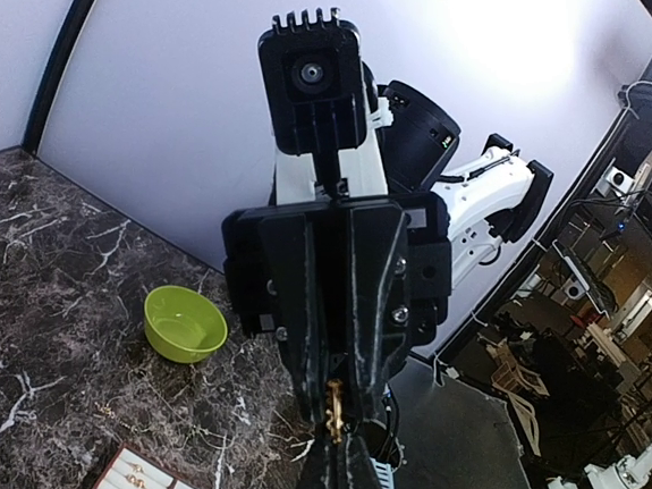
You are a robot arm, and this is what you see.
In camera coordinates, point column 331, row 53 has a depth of 124 millimeters.
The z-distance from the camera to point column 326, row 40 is 122 millimeters.
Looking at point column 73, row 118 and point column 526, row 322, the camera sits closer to point column 73, row 118.
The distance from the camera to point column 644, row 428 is 2645 millimeters.
